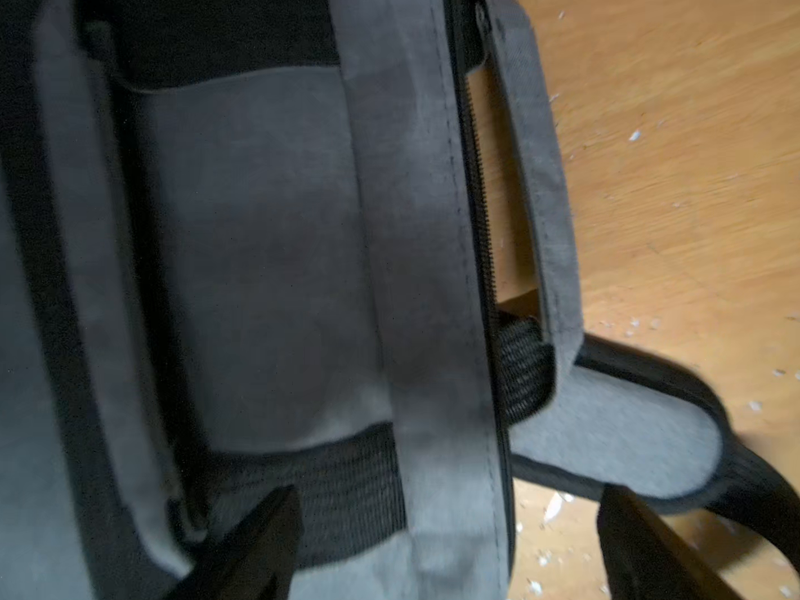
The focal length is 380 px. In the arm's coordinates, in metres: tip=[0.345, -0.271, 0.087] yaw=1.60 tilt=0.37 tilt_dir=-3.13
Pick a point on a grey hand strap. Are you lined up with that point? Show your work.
Grey hand strap: at (505, 24)
Going straight down, the gripper lands at: (432, 396)
Gap right in the picture ≈ 0.026 m
Gap up in the picture ≈ 0.132 m
Picture right, in the arm's axes = (cos(yaw), sin(yaw)) = (cos(1.60), sin(1.60)) = (-0.029, 1.000)
Picture up, in the arm's axes = (-sin(yaw), cos(yaw)) = (-1.000, -0.029)
Move = gap right × picture right + gap up × picture up = 0.026 × (-0.029, 1.000) + 0.132 × (-1.000, -0.029) = (-0.133, 0.022) m
Goal = tip + move = (0.345, -0.271) + (-0.133, 0.022) = (0.212, -0.249) m
Length of the move = √((-0.133)² + 0.022²) = 0.135 m
Lined up (within 0.02 m)? 0.135 ≥ 0.02, so no
